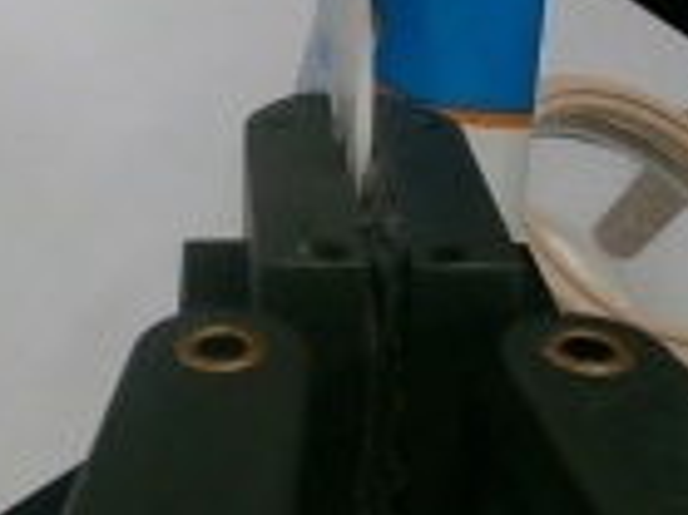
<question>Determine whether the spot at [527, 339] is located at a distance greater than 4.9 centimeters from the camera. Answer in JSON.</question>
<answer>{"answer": true}</answer>
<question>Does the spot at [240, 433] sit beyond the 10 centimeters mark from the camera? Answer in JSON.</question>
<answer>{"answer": false}</answer>
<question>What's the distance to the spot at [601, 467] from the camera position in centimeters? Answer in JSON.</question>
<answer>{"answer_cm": 6.8}</answer>
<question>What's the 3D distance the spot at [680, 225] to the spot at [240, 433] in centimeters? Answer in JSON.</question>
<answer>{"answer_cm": 34.6}</answer>
